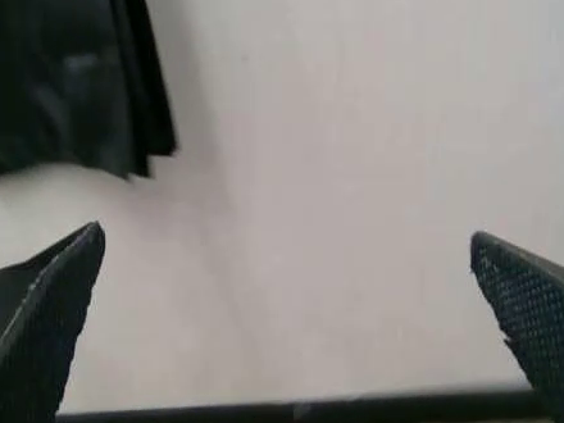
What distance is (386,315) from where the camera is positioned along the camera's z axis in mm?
535

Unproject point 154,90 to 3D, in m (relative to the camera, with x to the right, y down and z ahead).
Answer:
(-0.115, -0.082, 0.366)

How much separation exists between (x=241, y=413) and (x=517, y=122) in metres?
0.469

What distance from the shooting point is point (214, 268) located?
53.9cm

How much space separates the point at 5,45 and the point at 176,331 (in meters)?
0.344

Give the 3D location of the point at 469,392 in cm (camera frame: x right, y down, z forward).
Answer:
(24.6, 18.0, 57.1)

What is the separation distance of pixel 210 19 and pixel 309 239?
8.55 inches

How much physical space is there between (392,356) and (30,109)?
501 millimetres

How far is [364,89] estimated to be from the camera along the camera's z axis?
0.424 metres

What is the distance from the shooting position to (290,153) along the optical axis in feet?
1.508

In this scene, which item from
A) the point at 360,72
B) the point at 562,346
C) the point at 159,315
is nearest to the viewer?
the point at 562,346

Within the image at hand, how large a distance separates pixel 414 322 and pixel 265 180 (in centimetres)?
23.1

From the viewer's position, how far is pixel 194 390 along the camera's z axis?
63.1 centimetres

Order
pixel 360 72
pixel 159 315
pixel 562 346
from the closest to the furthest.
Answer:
pixel 562 346
pixel 360 72
pixel 159 315

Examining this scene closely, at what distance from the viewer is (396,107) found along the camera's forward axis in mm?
428

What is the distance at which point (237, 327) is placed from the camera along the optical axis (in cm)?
57.5

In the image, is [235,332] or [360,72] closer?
[360,72]

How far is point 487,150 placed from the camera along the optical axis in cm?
43.7

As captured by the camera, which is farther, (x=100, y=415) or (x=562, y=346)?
(x=100, y=415)

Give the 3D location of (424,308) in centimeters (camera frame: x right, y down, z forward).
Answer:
(17.1, 8.8, 52.3)

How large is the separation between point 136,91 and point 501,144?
1.157 feet

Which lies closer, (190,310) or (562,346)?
(562,346)

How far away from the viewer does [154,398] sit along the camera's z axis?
25.45 inches
